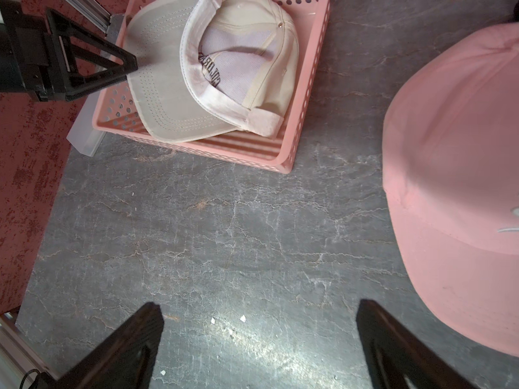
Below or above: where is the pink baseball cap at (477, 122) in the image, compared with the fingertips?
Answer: The pink baseball cap at (477, 122) appears above the fingertips in the image.
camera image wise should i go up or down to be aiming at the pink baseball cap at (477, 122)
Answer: Up in the wrist-cam view.
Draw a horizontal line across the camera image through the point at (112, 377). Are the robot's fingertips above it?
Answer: Yes.
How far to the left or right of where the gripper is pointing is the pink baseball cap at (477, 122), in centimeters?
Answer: Roughly 16.3 centimetres right for the pink baseball cap at (477, 122).
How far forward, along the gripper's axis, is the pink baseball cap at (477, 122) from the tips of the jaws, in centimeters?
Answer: Around 10.5 centimetres forward.
